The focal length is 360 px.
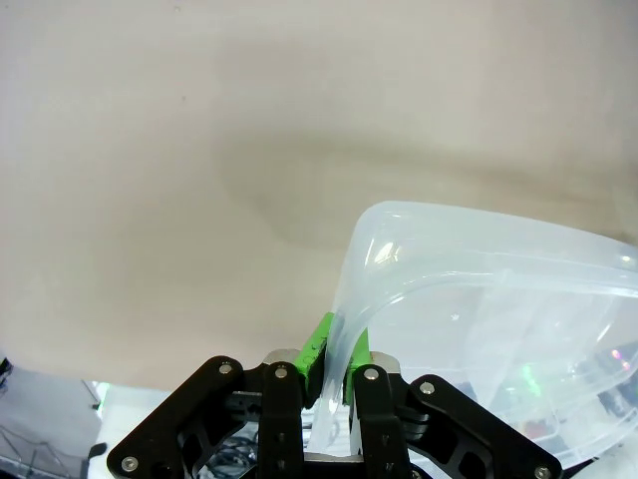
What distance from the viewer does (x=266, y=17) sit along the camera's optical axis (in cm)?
22.1

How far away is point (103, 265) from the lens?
0.974 feet

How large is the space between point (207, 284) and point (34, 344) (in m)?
0.223

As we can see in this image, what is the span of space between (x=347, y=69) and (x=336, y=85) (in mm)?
15

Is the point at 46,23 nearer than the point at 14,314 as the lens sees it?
Yes

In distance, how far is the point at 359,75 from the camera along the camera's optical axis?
0.246m

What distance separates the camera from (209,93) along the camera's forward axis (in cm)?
24.6

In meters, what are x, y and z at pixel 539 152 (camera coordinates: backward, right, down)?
(-0.282, 0.213, -0.088)

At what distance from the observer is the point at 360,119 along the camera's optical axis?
0.264m

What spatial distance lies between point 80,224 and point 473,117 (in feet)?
1.139

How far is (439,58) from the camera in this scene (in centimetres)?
23.6

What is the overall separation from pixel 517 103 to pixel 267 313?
0.992 feet

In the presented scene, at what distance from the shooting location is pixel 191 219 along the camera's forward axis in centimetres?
29.4

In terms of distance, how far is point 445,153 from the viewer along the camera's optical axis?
278 mm

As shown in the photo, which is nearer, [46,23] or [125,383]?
[46,23]

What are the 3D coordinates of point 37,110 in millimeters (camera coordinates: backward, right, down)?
(-221, -224, -112)

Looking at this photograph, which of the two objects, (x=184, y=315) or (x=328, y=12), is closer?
(x=328, y=12)
